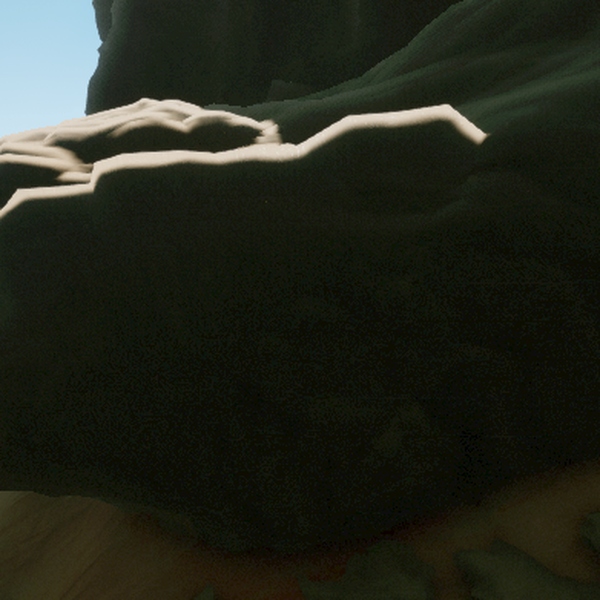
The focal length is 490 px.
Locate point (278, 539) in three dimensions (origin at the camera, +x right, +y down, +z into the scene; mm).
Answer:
(-422, 4062, 8975)

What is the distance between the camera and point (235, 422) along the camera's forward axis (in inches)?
332

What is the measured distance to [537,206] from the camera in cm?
714

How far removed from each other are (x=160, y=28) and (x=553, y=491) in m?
25.2

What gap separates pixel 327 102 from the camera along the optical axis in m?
10.6

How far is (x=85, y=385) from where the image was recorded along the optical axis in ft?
25.8

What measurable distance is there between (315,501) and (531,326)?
463 cm

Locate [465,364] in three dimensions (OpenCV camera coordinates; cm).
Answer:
(298, 111, 944)

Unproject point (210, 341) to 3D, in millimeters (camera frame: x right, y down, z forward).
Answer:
(-1404, 605, 7619)

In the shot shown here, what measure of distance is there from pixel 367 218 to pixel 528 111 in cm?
249

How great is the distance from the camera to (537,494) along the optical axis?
952cm

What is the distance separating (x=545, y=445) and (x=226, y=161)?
7472mm

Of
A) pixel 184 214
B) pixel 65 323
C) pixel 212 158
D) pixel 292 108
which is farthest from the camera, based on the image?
pixel 292 108

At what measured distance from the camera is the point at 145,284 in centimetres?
753

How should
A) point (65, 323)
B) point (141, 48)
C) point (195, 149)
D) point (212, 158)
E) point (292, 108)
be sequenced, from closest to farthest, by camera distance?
point (212, 158) → point (65, 323) → point (195, 149) → point (292, 108) → point (141, 48)

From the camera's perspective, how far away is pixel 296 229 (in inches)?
283

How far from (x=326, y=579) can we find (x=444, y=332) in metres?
4.80

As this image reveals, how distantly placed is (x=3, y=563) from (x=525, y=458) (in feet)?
46.2

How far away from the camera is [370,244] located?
24.9 feet

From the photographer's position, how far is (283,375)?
801 centimetres

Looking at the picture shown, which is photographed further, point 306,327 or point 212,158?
point 306,327

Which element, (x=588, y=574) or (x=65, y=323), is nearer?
(x=65, y=323)

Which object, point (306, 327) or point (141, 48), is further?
point (141, 48)
